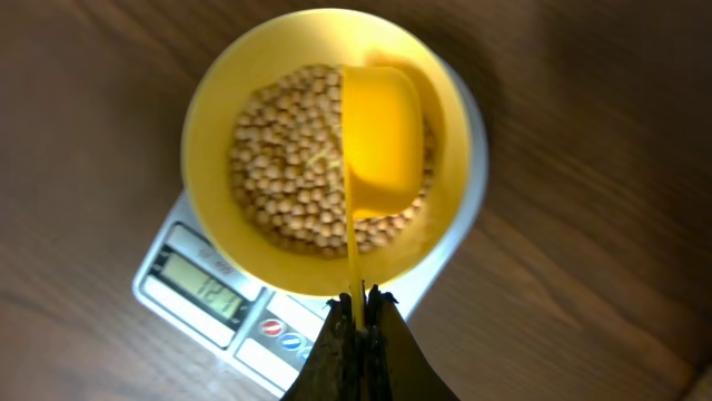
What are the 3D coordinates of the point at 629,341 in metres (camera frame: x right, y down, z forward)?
(0.172, 0.089, 0.223)

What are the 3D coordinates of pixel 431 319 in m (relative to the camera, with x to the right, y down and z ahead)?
(0.050, 0.077, 0.230)

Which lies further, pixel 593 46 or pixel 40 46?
pixel 40 46

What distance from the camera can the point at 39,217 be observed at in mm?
245

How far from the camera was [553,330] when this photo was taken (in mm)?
225

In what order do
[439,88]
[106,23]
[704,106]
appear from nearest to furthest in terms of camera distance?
[439,88] < [704,106] < [106,23]

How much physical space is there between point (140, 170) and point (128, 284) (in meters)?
0.077

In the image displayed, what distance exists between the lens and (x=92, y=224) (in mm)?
242

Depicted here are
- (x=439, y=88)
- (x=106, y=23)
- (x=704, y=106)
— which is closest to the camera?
(x=439, y=88)

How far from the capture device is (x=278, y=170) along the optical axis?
17.9 cm

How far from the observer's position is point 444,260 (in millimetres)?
206

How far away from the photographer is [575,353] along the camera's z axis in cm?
22.5

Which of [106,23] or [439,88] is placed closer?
[439,88]

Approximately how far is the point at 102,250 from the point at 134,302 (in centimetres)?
4.1

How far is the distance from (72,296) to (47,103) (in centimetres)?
13.3

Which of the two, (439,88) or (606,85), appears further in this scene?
(606,85)

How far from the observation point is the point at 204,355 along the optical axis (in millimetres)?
240

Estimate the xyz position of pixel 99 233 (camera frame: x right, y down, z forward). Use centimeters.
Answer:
(-17.1, 2.4, 24.2)

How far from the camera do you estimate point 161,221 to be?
239 mm

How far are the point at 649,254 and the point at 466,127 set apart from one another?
0.543 ft

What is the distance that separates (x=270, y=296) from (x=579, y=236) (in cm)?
19.3

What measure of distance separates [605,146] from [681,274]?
0.299 ft

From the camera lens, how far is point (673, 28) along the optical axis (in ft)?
0.712
